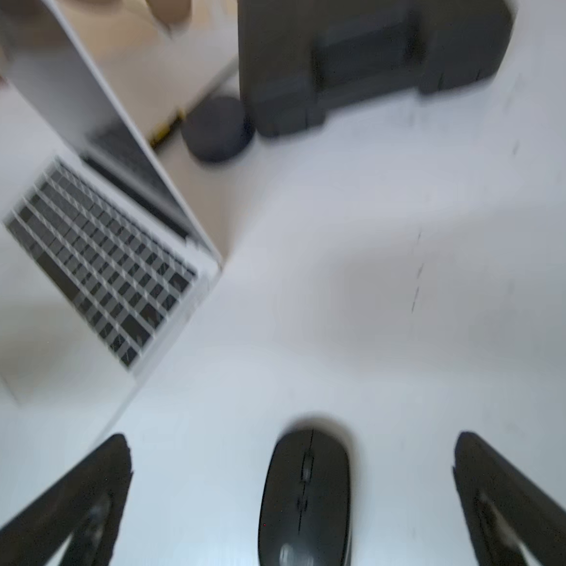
Suppose the silver laptop at (102, 223) gets flicked horizontally so it leaves the picture as soon as possible. Does it go right or left?

left

If a lamp at the camera lit two equally pale objects, which would get less light, the black mouse at (306, 491) or the silver laptop at (102, 223)?

the silver laptop

Which answer, right or left, is the true side of the gripper where the silver laptop at (102, 223) sits in the camera view?

left

